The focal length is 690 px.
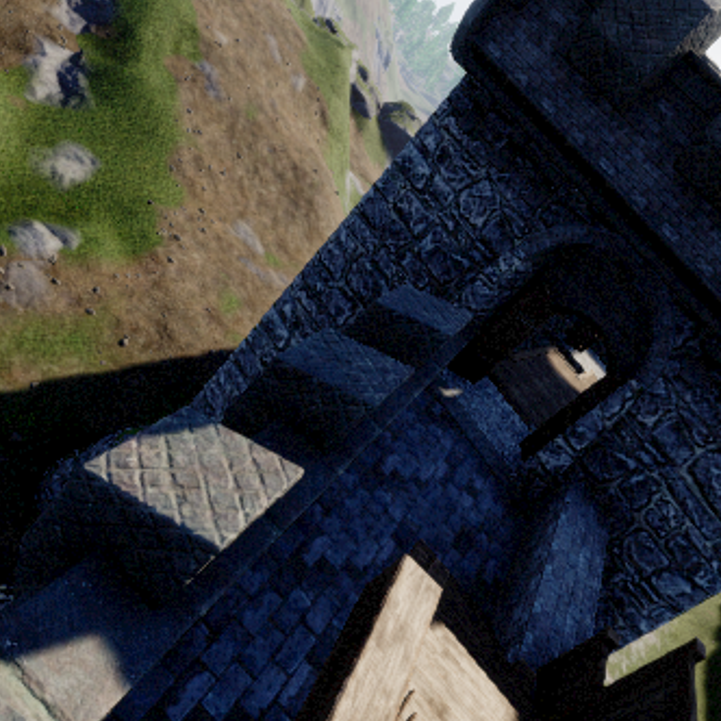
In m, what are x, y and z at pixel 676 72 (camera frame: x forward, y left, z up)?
(10.31, -4.85, 4.43)

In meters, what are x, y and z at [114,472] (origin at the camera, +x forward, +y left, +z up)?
(5.56, 1.92, -0.86)

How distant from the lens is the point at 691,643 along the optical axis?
6.31m

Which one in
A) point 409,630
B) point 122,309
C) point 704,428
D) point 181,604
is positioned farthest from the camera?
point 122,309

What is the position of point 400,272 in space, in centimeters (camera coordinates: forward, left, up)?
(1403, -83, 182)

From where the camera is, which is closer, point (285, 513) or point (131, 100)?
point (285, 513)

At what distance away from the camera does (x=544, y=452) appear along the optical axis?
12487 mm

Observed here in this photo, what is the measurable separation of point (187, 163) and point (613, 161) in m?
25.1

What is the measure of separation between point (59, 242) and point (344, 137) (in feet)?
83.1

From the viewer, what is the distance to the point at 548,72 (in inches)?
451

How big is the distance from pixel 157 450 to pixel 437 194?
904 cm

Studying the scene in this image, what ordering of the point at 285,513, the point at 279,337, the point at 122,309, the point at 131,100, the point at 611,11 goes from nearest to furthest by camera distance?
the point at 285,513 → the point at 611,11 → the point at 279,337 → the point at 122,309 → the point at 131,100

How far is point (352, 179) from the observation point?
174 ft

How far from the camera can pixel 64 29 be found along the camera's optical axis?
32391mm

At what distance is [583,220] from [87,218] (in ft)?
69.6

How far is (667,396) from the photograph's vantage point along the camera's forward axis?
11362 mm

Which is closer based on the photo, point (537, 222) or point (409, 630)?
point (409, 630)

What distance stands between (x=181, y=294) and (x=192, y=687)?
2140cm

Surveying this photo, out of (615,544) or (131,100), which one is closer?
(615,544)

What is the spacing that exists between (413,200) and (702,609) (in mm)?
32573

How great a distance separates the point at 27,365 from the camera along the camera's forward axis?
2104 centimetres

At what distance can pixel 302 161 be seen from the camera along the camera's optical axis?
37.9m

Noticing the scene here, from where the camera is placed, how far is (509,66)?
38.8 ft
